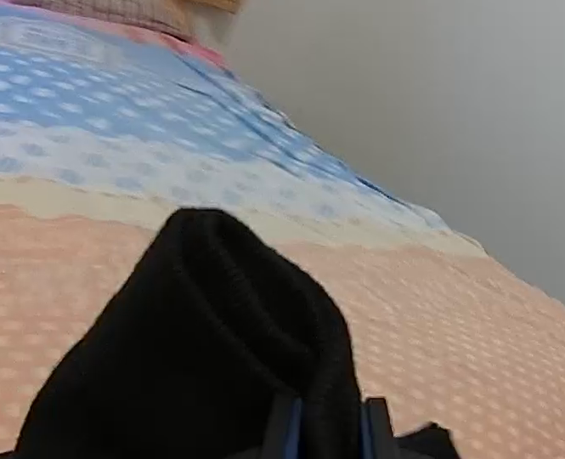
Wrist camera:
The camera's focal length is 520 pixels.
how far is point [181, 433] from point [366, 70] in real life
187.5 centimetres.
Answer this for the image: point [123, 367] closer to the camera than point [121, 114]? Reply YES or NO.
YES.
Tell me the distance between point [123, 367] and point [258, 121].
94.9 centimetres.
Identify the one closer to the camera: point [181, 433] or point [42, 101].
Point [181, 433].
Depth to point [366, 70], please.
185.3 centimetres.
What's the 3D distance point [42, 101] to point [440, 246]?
61.9 centimetres.
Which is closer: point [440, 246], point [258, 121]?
Point [440, 246].
